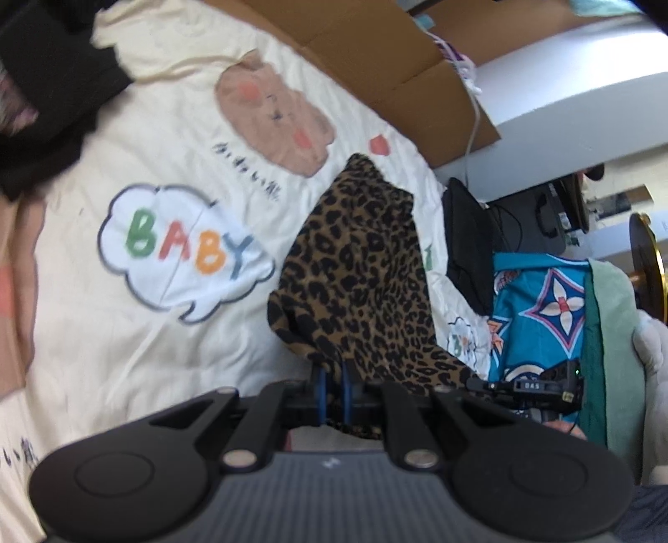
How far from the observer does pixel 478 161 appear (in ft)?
2.175

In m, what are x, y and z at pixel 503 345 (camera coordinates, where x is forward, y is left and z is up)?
(0.718, -0.457, -0.136)

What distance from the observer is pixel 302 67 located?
0.444 m

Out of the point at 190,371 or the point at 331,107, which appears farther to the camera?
the point at 331,107

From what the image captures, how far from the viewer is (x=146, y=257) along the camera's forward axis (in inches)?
9.01

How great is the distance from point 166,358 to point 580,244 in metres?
2.446

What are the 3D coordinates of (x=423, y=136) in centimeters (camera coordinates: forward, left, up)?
(64.5, -22.1, 37.6)

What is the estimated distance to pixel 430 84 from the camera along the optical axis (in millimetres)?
516

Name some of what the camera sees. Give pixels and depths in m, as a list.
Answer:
- lifted leopard-print garment (359, 267): 0.376 m
- cream quilt (125, 334): 0.202 m

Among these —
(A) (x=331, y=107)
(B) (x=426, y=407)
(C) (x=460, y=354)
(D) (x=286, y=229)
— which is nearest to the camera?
(B) (x=426, y=407)

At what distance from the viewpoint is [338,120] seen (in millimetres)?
478

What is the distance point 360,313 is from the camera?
36.9cm

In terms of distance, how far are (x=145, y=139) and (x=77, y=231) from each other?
117 mm

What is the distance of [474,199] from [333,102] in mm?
492

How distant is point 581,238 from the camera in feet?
5.434

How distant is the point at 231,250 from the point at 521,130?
0.694m

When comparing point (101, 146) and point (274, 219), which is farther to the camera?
point (274, 219)

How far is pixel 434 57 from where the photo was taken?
0.464 meters
